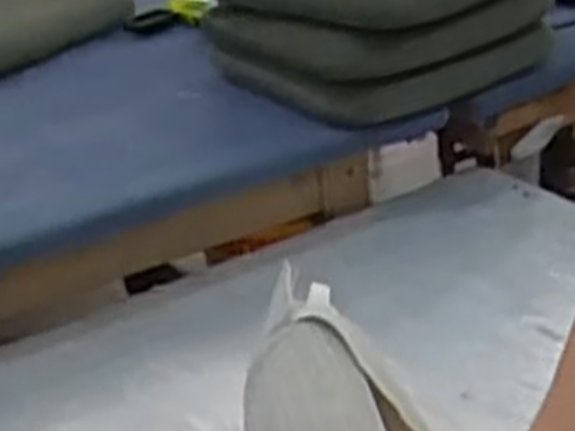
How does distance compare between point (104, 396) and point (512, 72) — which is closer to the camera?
point (104, 396)

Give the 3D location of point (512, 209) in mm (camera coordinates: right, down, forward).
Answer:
(316, -9, 1546)

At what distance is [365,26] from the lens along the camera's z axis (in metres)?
1.490

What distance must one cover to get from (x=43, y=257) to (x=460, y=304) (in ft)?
1.693

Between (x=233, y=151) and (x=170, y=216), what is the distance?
0.475 feet

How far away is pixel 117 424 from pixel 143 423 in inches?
1.09

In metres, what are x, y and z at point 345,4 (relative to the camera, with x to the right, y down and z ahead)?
(0.078, -0.278, 1.478)

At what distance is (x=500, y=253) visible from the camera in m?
1.423

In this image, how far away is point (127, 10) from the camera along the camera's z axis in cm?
205.3

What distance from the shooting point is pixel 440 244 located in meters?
1.469

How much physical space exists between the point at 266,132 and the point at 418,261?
301 mm

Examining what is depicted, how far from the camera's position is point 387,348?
128.6 cm

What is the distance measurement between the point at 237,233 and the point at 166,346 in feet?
0.771

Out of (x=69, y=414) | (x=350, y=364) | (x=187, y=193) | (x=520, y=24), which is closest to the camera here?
(x=350, y=364)

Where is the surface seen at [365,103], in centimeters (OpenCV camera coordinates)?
(10.9, -15.5, 154.2)

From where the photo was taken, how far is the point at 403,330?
132.1cm

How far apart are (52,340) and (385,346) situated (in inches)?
16.89

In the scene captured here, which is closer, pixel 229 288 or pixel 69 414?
pixel 69 414

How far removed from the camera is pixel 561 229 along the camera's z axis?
146.3 centimetres

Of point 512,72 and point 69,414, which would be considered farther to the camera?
point 512,72

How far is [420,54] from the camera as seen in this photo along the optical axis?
1535 millimetres

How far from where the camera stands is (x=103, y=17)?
199.3 centimetres

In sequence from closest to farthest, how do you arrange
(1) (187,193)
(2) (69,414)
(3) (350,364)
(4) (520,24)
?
(3) (350,364)
(2) (69,414)
(1) (187,193)
(4) (520,24)
